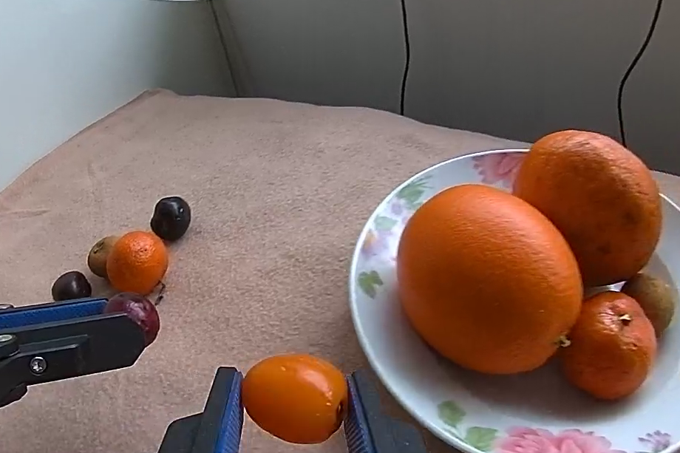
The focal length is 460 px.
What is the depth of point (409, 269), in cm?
16.0
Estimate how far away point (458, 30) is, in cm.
37.7
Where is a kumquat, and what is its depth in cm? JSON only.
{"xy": [295, 399], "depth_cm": 10.9}
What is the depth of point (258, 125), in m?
0.366
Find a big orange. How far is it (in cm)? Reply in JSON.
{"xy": [489, 277], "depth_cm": 13.5}
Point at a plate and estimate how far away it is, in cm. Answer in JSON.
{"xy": [545, 452], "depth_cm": 11.9}
